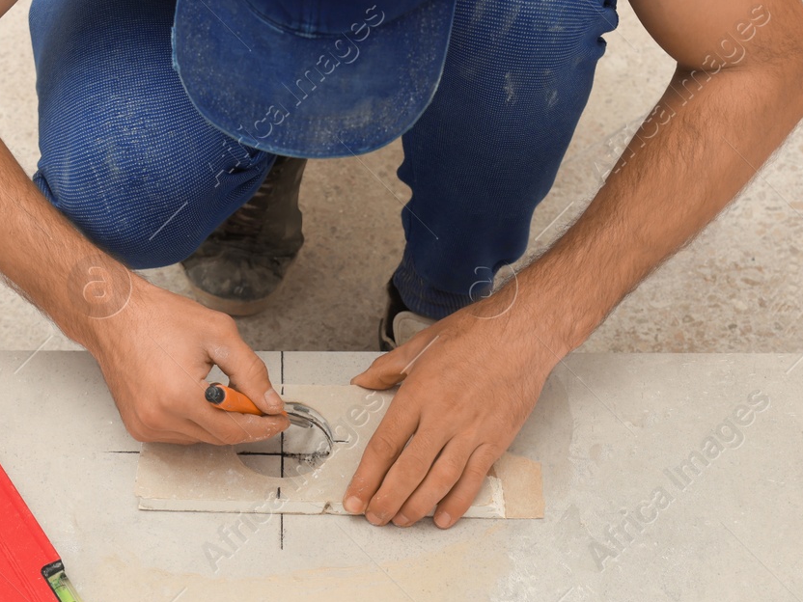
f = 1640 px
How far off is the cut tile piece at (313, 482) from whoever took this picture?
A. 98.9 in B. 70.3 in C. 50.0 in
C
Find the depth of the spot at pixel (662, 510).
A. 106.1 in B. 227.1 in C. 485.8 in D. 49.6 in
D
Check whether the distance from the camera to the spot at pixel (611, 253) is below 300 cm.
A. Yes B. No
A
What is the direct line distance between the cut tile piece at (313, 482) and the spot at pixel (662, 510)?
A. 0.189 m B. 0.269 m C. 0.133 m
B
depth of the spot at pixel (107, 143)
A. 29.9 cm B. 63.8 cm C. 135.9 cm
C
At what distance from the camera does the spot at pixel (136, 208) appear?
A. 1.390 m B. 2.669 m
A
